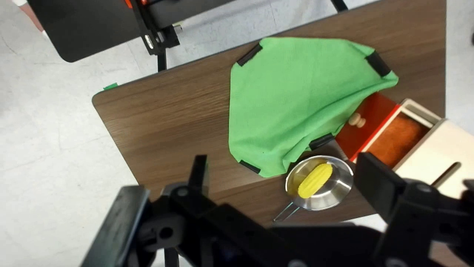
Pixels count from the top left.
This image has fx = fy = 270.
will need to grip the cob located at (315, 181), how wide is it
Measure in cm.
I'd estimate 3.6 centimeters.
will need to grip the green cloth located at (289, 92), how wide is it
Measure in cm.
I'd estimate 29.5 centimeters.
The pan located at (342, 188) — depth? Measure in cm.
The pan located at (342, 188) sits about 58.6 centimeters away.
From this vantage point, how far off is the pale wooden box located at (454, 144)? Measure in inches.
15.7 inches from the camera.
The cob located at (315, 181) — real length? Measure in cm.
My estimate is 9.6 centimeters.
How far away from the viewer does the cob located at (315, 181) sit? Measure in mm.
Around 562 millimeters.
